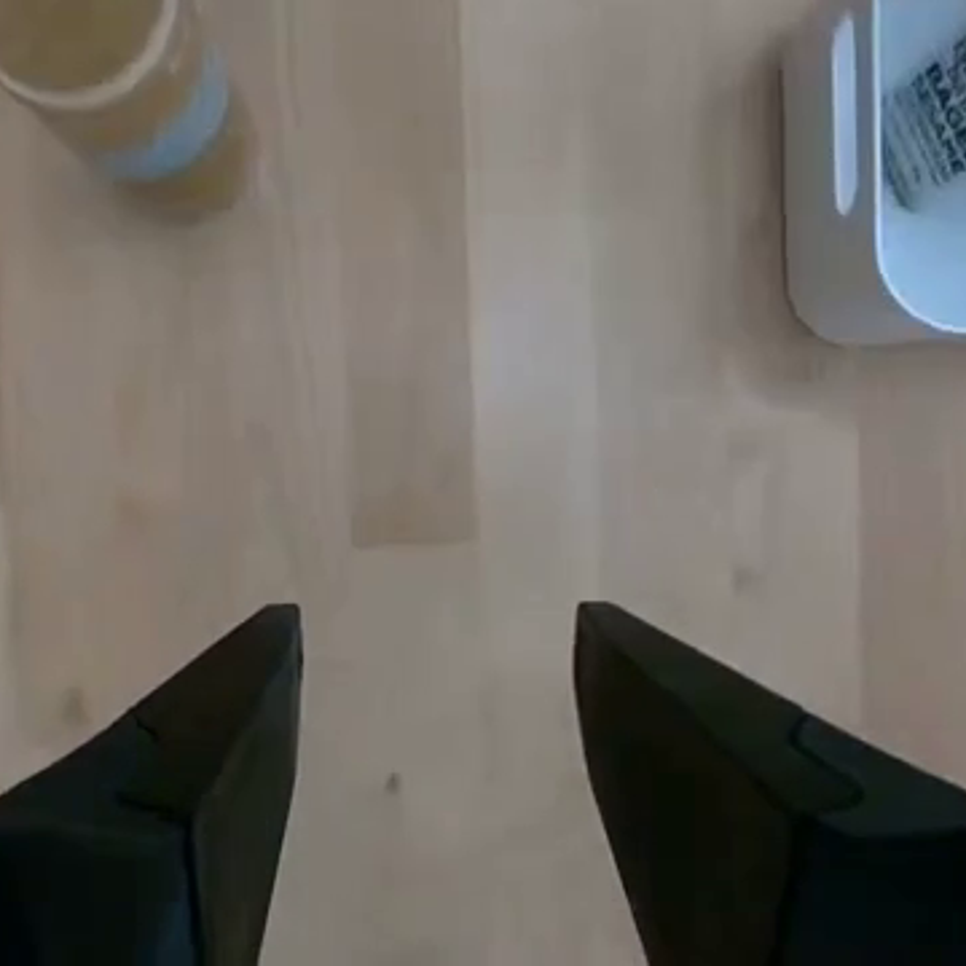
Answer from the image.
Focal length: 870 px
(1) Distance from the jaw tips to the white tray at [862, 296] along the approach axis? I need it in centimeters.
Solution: 16.7
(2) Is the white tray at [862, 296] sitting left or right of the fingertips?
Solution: right
